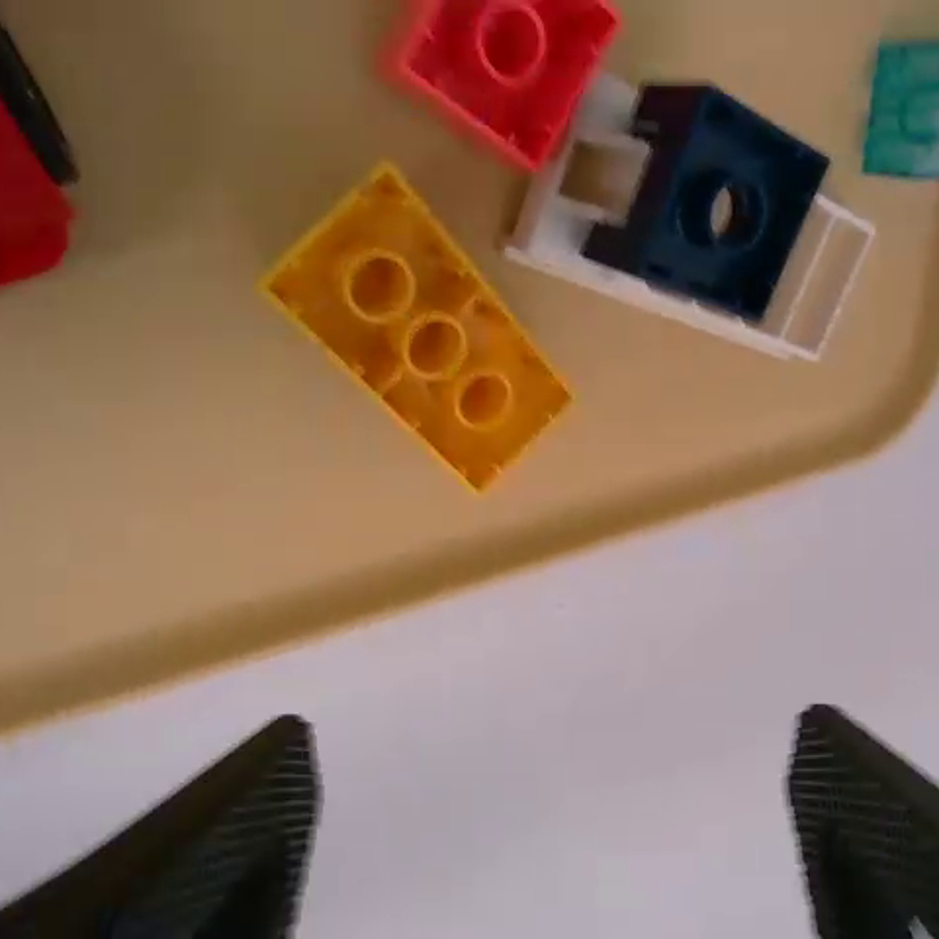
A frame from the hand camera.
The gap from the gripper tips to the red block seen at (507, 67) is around twelve centimetres.
